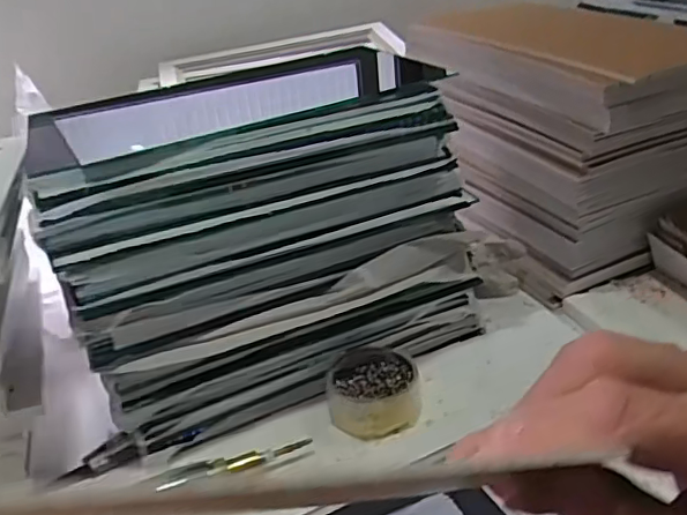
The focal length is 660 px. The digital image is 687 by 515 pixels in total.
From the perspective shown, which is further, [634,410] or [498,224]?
[498,224]

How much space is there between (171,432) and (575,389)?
18.49 inches

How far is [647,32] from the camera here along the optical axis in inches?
35.19

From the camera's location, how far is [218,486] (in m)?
0.54

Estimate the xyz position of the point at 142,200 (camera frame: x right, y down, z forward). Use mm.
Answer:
(-159, -45, 526)

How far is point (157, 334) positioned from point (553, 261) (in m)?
0.47

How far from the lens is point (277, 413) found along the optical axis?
616 millimetres

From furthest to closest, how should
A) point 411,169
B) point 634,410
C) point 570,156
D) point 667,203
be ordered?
1. point 667,203
2. point 570,156
3. point 411,169
4. point 634,410

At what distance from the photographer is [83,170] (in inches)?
20.24

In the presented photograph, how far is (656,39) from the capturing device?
877mm

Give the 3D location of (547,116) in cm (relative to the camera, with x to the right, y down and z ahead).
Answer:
(21.9, -15.1, 70.4)

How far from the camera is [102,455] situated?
2.050 ft

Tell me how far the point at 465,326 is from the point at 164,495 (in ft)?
1.14

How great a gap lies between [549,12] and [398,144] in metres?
0.61

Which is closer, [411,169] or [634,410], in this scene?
[634,410]

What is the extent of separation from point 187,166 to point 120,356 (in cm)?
16.3

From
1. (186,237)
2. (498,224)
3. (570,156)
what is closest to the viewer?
(186,237)

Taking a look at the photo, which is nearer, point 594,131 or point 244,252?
point 244,252

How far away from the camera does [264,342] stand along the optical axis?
596 mm

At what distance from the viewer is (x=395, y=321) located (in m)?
0.64

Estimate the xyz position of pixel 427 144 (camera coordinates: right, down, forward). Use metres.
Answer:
(0.078, -0.105, 0.612)

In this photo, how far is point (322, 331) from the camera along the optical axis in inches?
24.05

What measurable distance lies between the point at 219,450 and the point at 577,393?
0.46 metres
